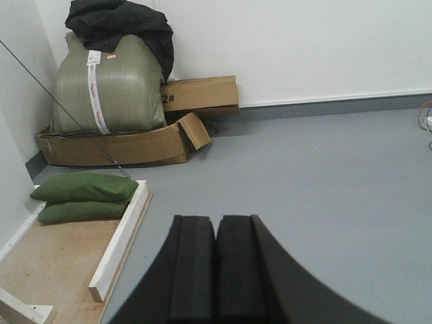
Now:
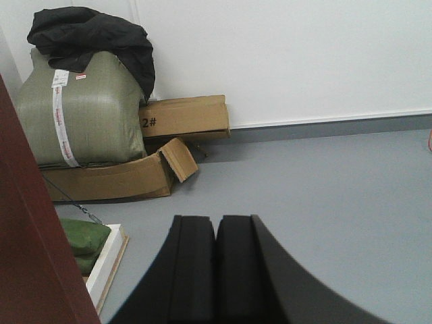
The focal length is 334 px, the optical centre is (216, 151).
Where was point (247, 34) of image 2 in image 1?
[256, 21]
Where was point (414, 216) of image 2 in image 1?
[397, 177]
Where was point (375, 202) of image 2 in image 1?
[364, 166]
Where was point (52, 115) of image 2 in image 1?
[87, 89]
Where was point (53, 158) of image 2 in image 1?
[88, 126]
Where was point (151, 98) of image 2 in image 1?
[170, 79]
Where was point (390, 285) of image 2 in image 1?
[370, 225]
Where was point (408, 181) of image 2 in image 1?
[395, 150]
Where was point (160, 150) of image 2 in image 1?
[179, 121]
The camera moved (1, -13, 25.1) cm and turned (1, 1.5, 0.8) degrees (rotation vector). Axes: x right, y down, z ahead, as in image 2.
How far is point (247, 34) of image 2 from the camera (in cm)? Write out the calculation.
Same point in image 1: (256, 21)
Lens distortion: small
Corrected for the turn = (256, 21) rotated by (-1, -1.5, -0.8) degrees = (245, 28)
Parallax in y = 28 − 34 = -6 px, too small to triangulate
Estimated depth ≈ 188.1 cm
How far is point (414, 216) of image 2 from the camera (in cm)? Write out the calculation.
Same point in image 1: (397, 177)
Lens distortion: small
Corrected for the turn = (397, 177) rotated by (-1, -1.5, -0.8) degrees = (386, 180)
Parallax in y = 180 − 216 = -36 px
Pixels from centre = 180 − 151 = 29 px
Depth = (focal length × move down − pixels from centre × move ahead) ÷ parallax = (334 × (-13) − 29 × 25.1) ÷ (-36) = (-4342 − 727.9) ÷ (-36) = -5069.9 ÷ (-36) = 140.8 cm
